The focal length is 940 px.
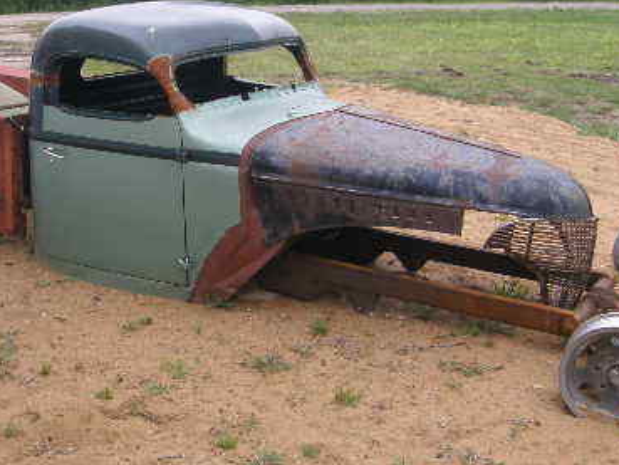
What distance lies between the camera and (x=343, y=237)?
5.91 meters

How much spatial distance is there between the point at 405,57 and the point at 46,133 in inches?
410

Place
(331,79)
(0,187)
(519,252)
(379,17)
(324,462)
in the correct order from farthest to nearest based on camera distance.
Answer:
1. (379,17)
2. (331,79)
3. (0,187)
4. (519,252)
5. (324,462)

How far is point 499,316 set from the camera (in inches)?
199

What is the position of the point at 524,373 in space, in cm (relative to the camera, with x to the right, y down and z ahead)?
(108, 71, 487)

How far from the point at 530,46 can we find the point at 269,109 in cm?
1238

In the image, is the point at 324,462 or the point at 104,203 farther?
the point at 104,203

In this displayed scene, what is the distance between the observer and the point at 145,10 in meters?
5.73

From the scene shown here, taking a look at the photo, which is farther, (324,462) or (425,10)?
(425,10)

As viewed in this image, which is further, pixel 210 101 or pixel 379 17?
pixel 379 17

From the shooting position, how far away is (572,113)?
11.2 metres

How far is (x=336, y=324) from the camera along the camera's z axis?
17.7 ft

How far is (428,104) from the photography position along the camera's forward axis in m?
11.2

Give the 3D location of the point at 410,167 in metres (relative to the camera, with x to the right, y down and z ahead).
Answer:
(0.51, -0.33, 4.85)

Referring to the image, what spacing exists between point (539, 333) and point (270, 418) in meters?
1.75

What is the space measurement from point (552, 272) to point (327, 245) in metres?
1.49

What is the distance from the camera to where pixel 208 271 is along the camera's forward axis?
212 inches

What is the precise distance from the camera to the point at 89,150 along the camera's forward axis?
553 cm

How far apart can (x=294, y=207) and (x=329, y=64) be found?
32.0ft

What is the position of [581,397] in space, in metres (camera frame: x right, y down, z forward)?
(1.26, 0.76, 4.51)

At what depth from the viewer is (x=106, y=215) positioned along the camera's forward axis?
556cm

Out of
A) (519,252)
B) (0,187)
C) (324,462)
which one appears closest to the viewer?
(324,462)

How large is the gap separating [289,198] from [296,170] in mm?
164
